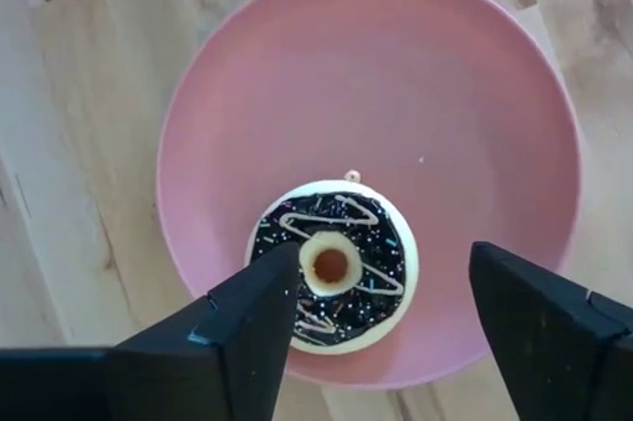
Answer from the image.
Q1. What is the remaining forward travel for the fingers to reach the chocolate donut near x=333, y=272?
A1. About 7.4cm.

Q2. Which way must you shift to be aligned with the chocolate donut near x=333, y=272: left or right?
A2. Left.

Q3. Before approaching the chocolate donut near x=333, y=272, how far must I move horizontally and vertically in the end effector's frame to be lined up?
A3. 2.0cm to the left, 4.6cm down.

